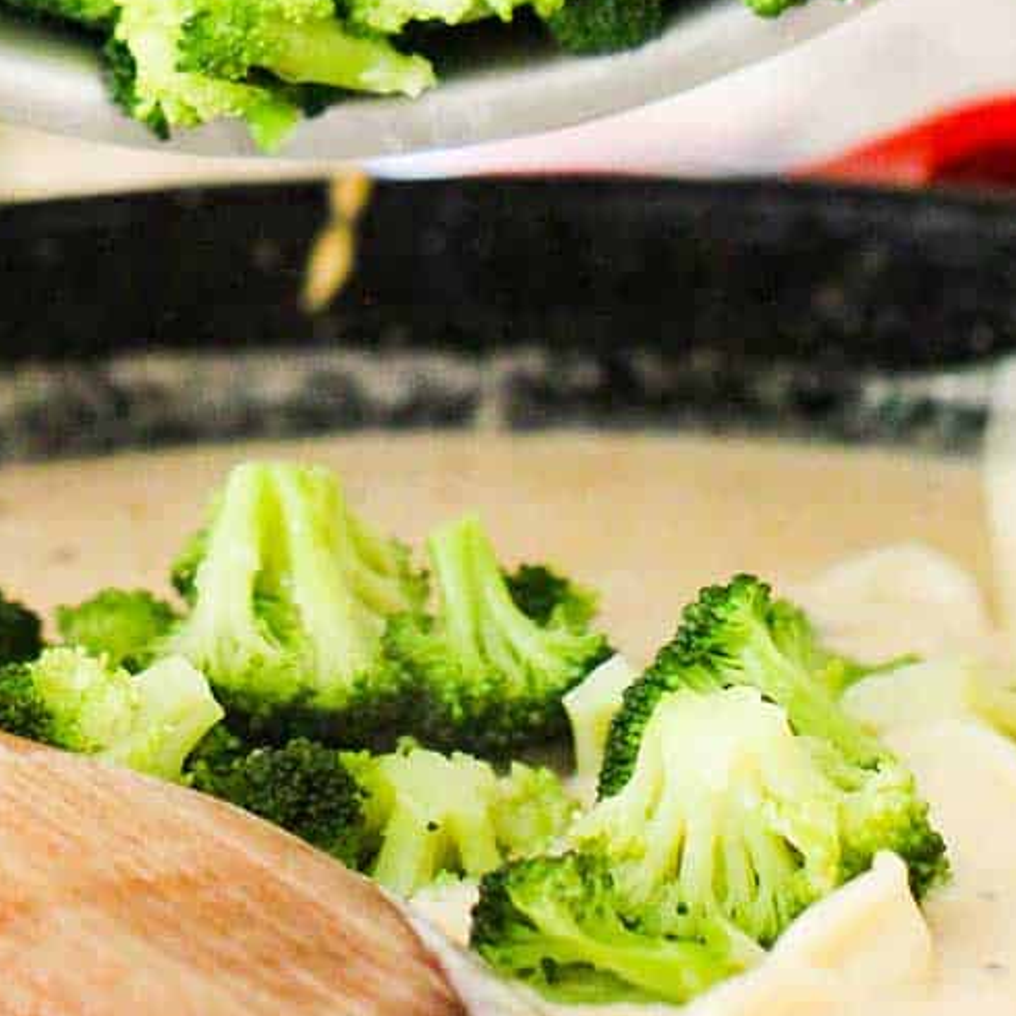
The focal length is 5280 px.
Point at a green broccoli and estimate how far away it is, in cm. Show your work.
Position in the image: (805, 697)
Endpoints: (674, 633), (946, 851)
Size in the image = √((946 - 674)² + (851 - 633)²) = 349 px
Physical size ≈ 3.8 cm
Distance = focal length · physical size / size in the image = 5280 · 3.8 / 349 = 57.5 cm
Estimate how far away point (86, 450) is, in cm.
71.7
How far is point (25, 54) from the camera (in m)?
0.621
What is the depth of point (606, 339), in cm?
72.7
